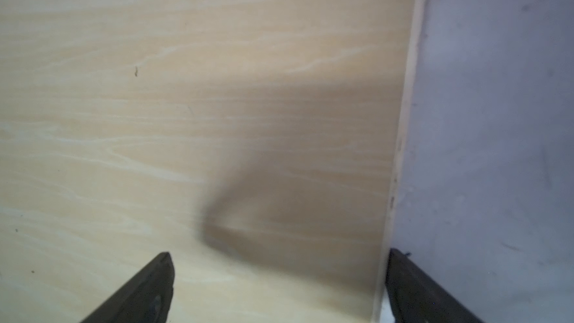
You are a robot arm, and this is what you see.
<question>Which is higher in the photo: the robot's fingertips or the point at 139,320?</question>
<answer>the robot's fingertips</answer>
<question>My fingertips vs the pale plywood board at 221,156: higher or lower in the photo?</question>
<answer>lower</answer>
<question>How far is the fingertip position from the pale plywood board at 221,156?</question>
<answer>roughly 51 mm</answer>
